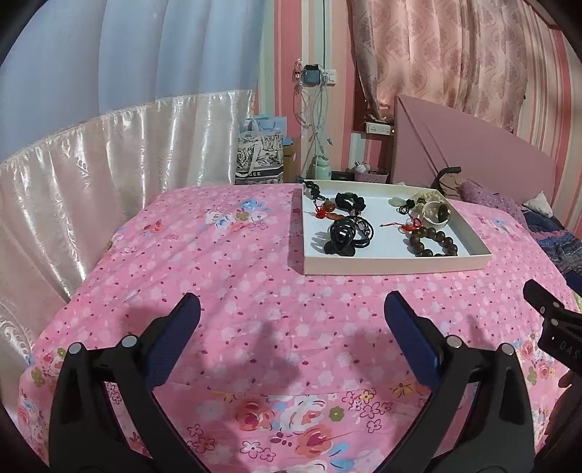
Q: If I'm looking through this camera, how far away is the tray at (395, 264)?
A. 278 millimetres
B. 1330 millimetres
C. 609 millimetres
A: A. 278 millimetres
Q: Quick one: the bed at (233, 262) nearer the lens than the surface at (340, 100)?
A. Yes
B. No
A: A. Yes
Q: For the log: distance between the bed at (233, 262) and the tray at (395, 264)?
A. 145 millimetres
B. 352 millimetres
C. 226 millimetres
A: C. 226 millimetres
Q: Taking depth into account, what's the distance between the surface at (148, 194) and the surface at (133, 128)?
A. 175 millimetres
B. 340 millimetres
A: A. 175 millimetres
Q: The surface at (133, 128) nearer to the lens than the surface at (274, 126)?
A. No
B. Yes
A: B. Yes
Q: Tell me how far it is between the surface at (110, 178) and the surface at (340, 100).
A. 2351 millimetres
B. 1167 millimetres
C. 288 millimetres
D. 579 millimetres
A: B. 1167 millimetres
